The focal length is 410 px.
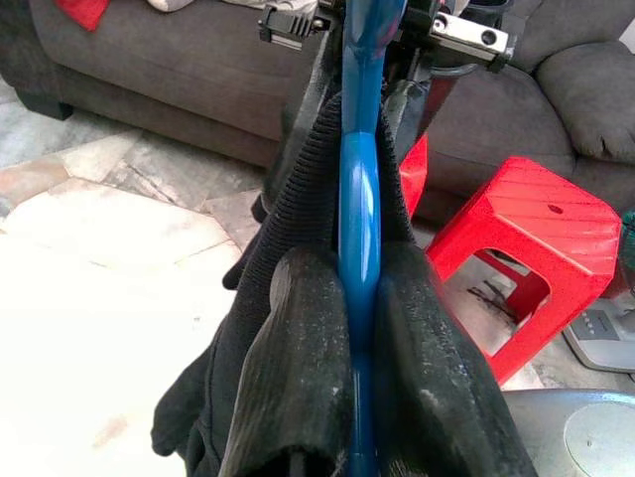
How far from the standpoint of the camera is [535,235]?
28.87 inches

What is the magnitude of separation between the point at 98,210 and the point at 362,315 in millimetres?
1130

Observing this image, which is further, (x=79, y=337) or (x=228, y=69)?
(x=228, y=69)

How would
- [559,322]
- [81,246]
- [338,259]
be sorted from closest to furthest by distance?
[338,259], [559,322], [81,246]

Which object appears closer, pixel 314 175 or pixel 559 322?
pixel 314 175

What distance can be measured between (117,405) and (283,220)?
0.829 m

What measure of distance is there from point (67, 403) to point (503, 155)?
1136 mm

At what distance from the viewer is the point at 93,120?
124.9 cm

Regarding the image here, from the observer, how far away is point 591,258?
2.384 ft

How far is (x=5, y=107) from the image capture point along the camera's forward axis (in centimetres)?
118.2

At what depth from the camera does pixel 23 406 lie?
0.728m

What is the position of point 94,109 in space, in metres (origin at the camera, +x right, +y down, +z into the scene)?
(-0.659, -0.370, 1.154)

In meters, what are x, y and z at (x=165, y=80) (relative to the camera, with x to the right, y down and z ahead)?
(-0.406, -0.404, 1.031)

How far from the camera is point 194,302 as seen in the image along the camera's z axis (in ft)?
3.094

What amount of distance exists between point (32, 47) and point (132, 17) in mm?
306

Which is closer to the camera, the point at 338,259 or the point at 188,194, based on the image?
the point at 338,259

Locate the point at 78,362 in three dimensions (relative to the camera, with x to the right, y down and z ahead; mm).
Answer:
(-487, 249, 797)

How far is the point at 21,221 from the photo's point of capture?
0.958 metres

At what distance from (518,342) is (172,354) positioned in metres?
0.736

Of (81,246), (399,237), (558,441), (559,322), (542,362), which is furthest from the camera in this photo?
(542,362)

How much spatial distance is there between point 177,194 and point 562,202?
3.172ft

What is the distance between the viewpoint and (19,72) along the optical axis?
1.089m

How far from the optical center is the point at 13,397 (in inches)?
28.87
